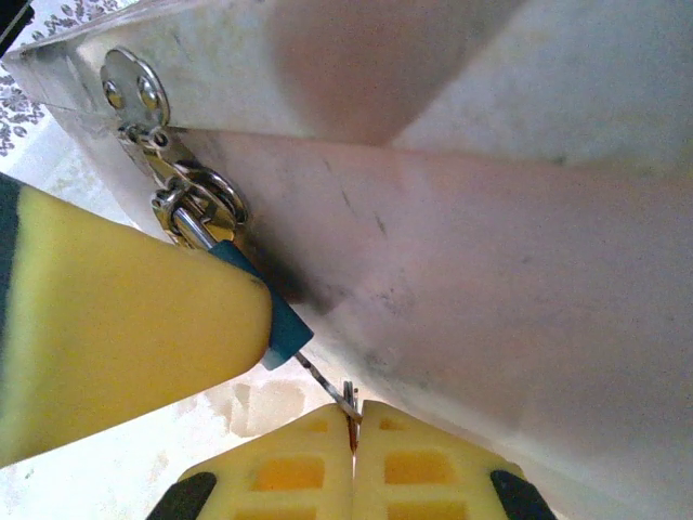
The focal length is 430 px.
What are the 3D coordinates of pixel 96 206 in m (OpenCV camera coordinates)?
(-0.233, -0.054, 0.395)

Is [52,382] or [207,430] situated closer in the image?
[52,382]

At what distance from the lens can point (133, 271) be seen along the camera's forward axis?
0.202 feet

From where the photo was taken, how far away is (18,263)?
5.3cm

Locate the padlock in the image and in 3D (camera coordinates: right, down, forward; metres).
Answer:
(273,314), at (-0.014, 0.010, 0.082)

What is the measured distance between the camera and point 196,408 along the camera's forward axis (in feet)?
0.643

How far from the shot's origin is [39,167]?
0.594 m

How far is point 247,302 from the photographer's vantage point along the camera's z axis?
75mm

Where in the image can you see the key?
(322, 377)

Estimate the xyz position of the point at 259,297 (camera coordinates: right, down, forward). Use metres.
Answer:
(-0.016, 0.006, 0.077)

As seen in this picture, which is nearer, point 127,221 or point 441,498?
point 441,498

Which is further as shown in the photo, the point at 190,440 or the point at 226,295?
the point at 190,440

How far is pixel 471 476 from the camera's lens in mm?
62

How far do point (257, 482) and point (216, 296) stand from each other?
1.18 inches

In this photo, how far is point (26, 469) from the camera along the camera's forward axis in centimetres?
23.2

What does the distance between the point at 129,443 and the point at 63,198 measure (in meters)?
0.361

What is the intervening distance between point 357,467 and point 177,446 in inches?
6.10

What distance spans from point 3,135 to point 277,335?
677 millimetres

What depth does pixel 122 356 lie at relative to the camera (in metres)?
0.060
